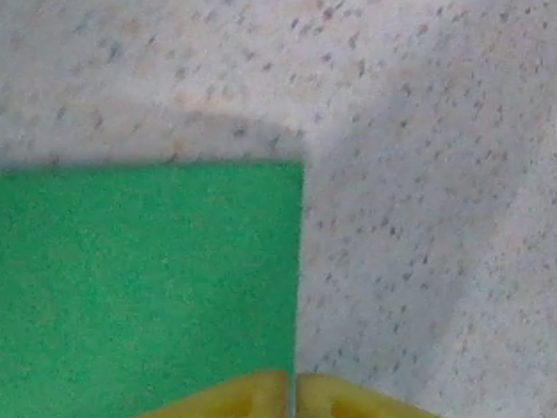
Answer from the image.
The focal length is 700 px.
Prompt: Is the surface at (226,317) set back farther from the camera than the surface at (319,347)?
Response: no

Prompt: Find the depth of the surface at (125,121). (Unit: mm) A rough figure will do.
Response: 154 millimeters

Prompt: How far does the camera sit from the surface at (424,15) (mm)? A rough figure will do.
Response: 207 millimeters

Prompt: Estimate the distance from the camera to the surface at (371,178). (Unit: mm) A rough figure will do.
Response: 213 millimeters

Prompt: please estimate depth for the surface at (132,226)
(Unit: mm) A rough figure will do.
Response: 163 millimeters

Prompt: Could you work out the distance between the surface at (371,178) and the surface at (319,347) (mm)? A rough figure will do.
Response: 55 millimeters

Prompt: What's the length of the vector from the surface at (125,121) to the surface at (226,317) (mm)? A rough figure will do.
Response: 64 millimeters

